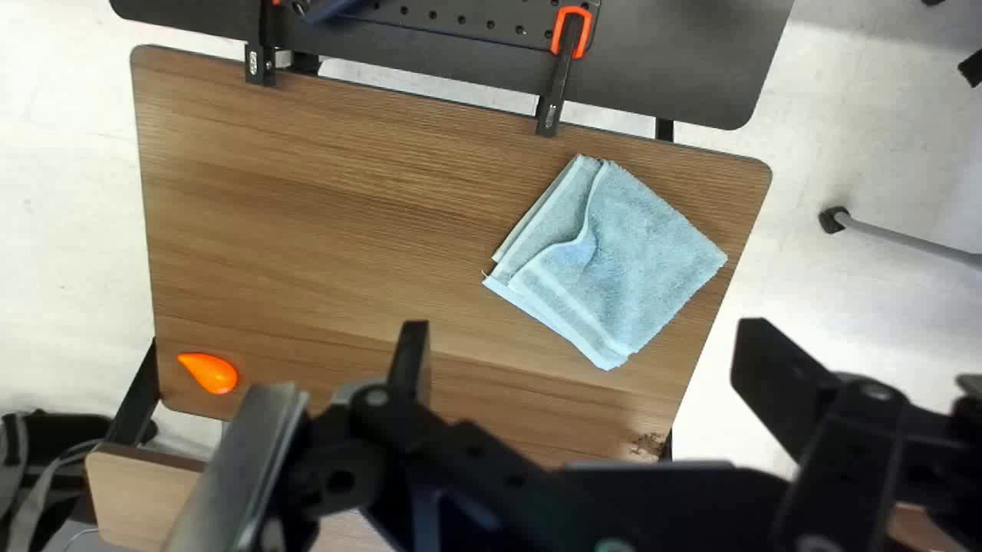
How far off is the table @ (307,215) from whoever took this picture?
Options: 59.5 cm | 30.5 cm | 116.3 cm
59.5 cm
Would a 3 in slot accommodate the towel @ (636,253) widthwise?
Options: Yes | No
No
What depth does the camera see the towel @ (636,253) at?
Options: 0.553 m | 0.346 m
0.553 m
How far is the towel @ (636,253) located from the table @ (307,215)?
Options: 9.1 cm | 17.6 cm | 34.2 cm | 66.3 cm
34.2 cm
